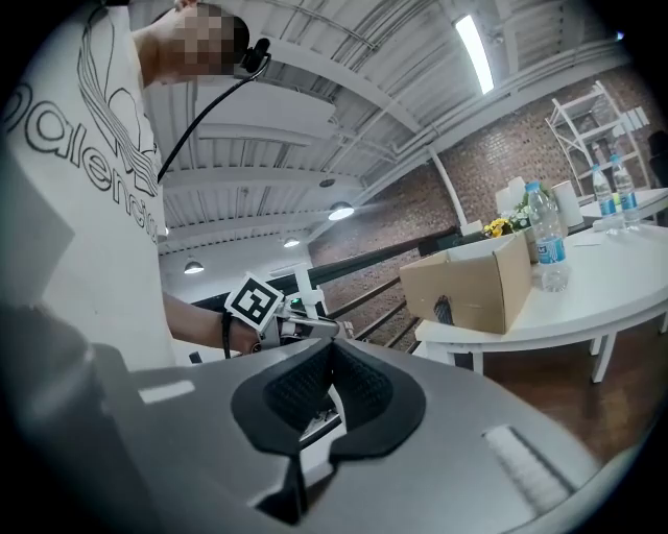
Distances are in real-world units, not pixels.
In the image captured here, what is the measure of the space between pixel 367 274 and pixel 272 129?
3228mm

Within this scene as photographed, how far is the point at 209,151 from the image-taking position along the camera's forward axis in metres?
1.433

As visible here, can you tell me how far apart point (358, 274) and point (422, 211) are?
2039 mm

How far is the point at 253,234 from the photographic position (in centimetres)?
405.3

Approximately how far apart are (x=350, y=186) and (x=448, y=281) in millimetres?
3277

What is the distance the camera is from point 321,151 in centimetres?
213.5

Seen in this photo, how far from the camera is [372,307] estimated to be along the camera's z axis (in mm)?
3590

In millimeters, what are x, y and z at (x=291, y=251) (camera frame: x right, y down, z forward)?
(-1308, -398, 4737)

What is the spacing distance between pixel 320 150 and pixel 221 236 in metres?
3.163

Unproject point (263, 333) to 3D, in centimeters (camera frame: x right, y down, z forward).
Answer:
(-10.1, 9.7, 20.3)

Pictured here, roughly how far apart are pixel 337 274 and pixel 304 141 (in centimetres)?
174.1

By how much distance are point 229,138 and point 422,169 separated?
9.611ft

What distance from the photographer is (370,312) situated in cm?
365.0

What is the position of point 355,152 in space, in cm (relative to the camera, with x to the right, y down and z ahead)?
(36.4, -194.8, 239.5)

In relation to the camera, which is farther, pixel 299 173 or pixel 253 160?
pixel 299 173

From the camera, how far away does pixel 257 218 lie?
131.78 inches

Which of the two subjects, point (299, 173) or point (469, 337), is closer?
point (469, 337)

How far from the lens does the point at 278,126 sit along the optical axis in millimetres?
1267

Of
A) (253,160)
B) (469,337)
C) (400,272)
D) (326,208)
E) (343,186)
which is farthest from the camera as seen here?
(326,208)

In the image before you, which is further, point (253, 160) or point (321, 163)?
point (321, 163)

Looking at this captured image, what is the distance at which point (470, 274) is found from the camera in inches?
8.20

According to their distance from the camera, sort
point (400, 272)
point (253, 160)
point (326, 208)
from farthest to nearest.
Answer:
point (326, 208)
point (253, 160)
point (400, 272)

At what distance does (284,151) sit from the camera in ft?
6.404
